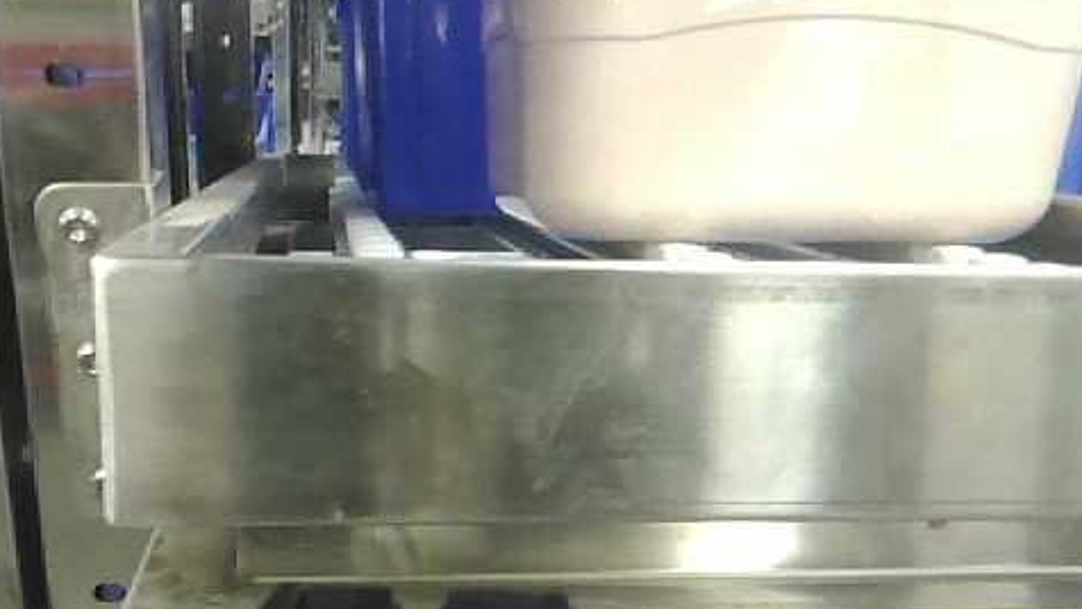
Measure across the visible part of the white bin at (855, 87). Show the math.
Physical span ≈ 27.3 cm
Edges: (489, 87), (1078, 87)
Apparent span = 1078 − 489 = 589 px
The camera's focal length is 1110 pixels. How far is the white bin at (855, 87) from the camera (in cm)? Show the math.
Distance = focal length × physical span ÷ apparent span = 1110 × 27.3 ÷ 589 = 51.4 cm
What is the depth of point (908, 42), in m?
0.50
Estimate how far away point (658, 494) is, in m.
0.30
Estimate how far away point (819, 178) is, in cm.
52.3
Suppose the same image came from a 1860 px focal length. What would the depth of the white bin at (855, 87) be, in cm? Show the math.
Distance = focal length × physical span ÷ apparent span = 1860 × 27.3 ÷ 589 = 86.2 cm
